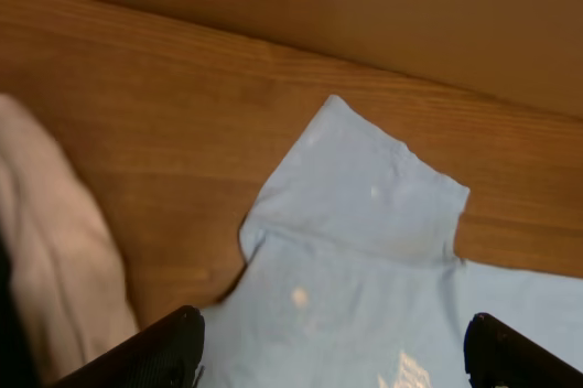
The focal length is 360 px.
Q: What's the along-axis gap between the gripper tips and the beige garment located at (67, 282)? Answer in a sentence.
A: The forward distance from the fingertips along the gripper's pointing direction to the beige garment is 13.1 cm.
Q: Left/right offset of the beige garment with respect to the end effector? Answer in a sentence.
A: The lateral offset of the beige garment from the gripper fingertips is 19.3 cm left.
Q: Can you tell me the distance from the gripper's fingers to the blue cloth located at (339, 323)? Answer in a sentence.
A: The blue cloth is located 27.1 cm from the end effector's fingertips.
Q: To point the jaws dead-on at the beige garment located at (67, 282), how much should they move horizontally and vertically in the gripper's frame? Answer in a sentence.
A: The in-plane displacement from the gripper axis to the beige garment located at (67, 282) amounts to 19.3 cm left and 9.4 cm down.
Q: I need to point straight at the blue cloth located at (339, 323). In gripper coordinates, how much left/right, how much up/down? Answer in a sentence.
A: In the gripper's frame, pointing the fingers straight at the blue cloth located at (339, 323) calls for a shift of 0.3 cm right and 19.2 cm down.
